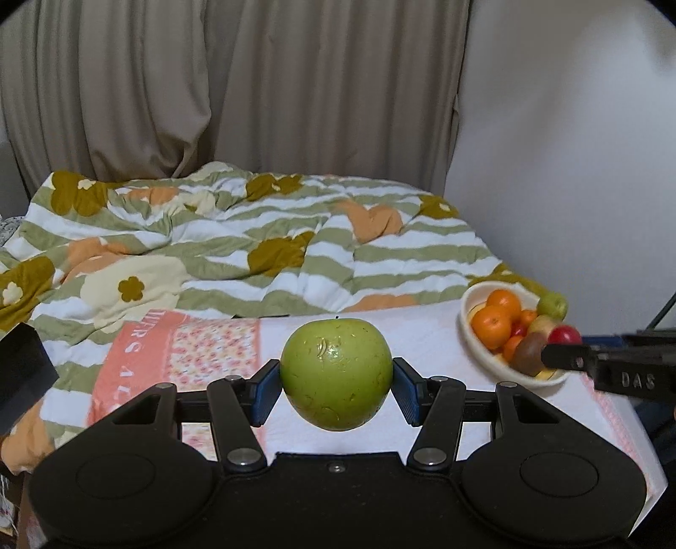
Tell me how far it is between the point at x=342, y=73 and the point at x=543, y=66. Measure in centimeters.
81.0
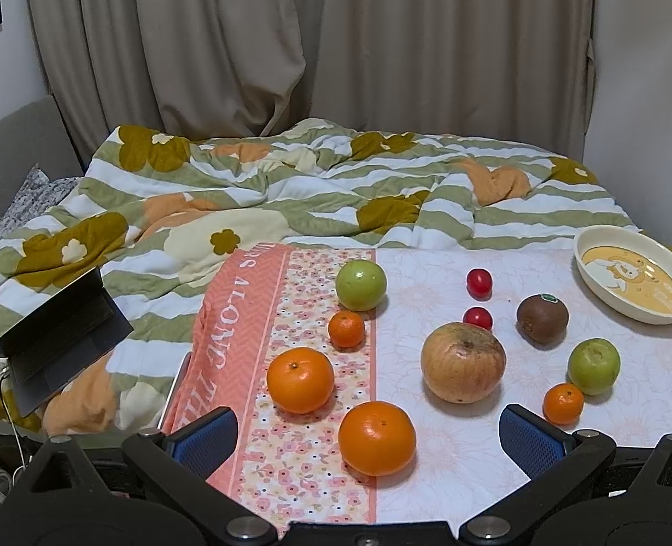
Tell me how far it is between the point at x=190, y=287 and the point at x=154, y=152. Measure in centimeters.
53.3
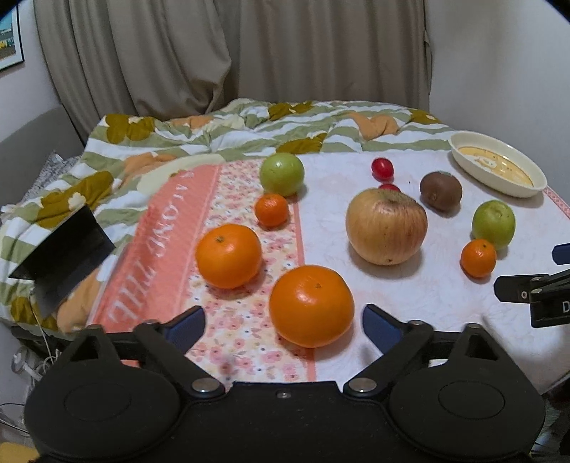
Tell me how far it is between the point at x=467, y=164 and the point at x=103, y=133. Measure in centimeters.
123.5
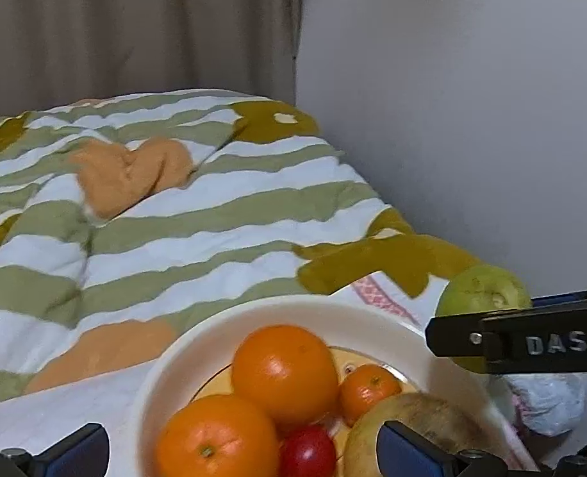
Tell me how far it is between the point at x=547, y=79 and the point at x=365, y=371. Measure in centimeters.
60.7
